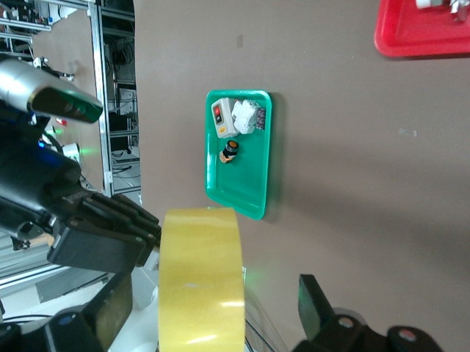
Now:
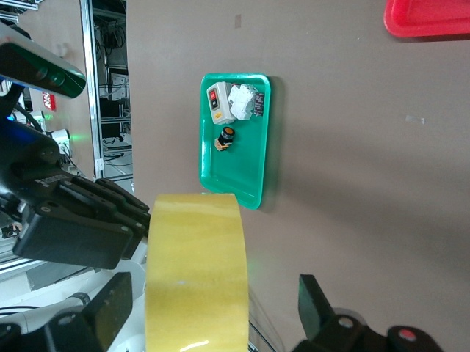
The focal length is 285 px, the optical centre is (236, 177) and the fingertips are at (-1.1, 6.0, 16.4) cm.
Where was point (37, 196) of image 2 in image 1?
[65, 211]
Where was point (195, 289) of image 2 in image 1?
[199, 290]
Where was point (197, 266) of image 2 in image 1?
[202, 269]
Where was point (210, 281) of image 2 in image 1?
[212, 284]
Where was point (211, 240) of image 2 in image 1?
[214, 247]
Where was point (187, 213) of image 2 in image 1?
[193, 223]
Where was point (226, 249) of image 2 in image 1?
[226, 256]
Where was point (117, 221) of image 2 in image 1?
[131, 232]
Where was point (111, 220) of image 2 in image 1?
[127, 231]
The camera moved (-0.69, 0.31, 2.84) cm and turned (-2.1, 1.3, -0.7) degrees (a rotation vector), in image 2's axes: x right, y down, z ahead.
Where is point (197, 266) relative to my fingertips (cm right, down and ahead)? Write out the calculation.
Match in image 1: (202, 269)
Lens distortion: small, but there's too little parallax to triangulate reliably
Estimated depth ≈ 15.0 cm
Right of the camera = (x - centre x) · depth / focal length = (197 - 236) · 15.0 / 285 = -2.1 cm
Down from the camera = (y - centre y) · depth / focal length = (266 - 177) · 15.0 / 285 = 4.7 cm
Offset = (right, down, depth) - fingertips = (-2.1, 4.7, 15.0) - (-1.1, 6.0, 16.4) = (-1.0, -1.3, -1.4) cm
Between the fingers? maybe
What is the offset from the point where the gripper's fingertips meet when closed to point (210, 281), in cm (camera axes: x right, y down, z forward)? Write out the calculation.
Match in image 1: (212, 284)
Lens distortion: small
With the camera's turn undone = (212, 284) rotated by (2.1, -1.3, 0.7) degrees = (205, 272)
Disparity in y = 272 - 281 = -9 px, too small to triangulate
Estimated depth ≈ 14.7 cm
Right of the camera = (x - centre x) · depth / focal length = (210 - 236) · 14.7 / 285 = -1.3 cm
Down from the camera = (y - centre y) · depth / focal length = (281 - 177) · 14.7 / 285 = 5.4 cm
Offset = (right, down, depth) - fingertips = (-1.3, 5.4, 14.7) - (-1.1, 6.0, 16.4) = (-0.2, -0.6, -1.7) cm
Between the fingers? yes
